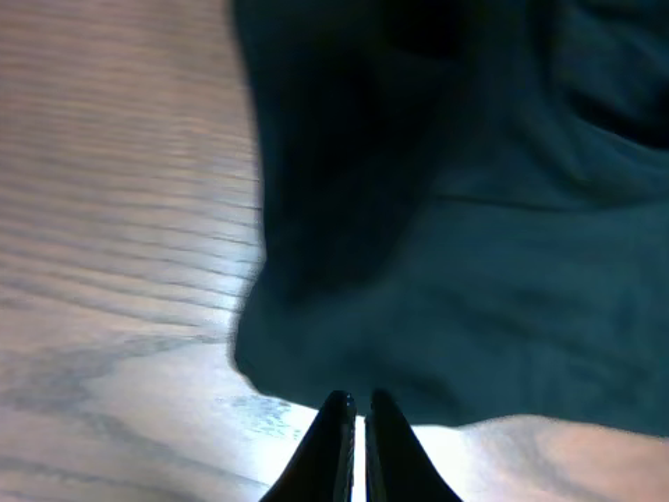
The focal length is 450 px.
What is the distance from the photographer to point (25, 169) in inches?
6.93

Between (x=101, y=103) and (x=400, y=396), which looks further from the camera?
(x=400, y=396)

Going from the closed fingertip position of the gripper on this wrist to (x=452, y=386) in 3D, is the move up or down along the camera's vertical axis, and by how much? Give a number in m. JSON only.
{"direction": "down", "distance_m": 0.025}

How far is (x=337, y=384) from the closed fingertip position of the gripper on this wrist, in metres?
0.10

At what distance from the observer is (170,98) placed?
0.17m

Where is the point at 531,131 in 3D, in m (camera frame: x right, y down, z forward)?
(0.074, -0.044, 0.166)

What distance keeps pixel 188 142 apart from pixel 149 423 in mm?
121

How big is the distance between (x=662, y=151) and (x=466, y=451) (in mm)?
148

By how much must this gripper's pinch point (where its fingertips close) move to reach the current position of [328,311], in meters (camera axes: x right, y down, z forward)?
(-0.005, -0.009, 0.088)

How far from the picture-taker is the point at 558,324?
187mm

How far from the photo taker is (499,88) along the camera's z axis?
0.16m

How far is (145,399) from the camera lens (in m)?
0.20

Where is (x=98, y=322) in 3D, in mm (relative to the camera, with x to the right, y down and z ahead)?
(-97, 30, 189)

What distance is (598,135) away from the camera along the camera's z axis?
6.54 inches

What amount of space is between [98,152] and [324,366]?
12.2 centimetres

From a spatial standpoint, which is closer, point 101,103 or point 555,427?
point 101,103

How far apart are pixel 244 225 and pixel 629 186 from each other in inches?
5.93

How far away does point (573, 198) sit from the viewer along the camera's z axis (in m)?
0.17

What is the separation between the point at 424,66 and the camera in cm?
16.3

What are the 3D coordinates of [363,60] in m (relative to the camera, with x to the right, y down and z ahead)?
(0.010, -0.069, 0.163)

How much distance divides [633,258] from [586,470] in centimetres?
10.1

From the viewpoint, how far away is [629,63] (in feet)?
0.54

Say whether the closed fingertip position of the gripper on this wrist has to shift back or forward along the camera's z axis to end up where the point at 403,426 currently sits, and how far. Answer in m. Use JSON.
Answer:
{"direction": "back", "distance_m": 0.020}

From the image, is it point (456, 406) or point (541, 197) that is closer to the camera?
point (541, 197)

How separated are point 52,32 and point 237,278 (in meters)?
0.11
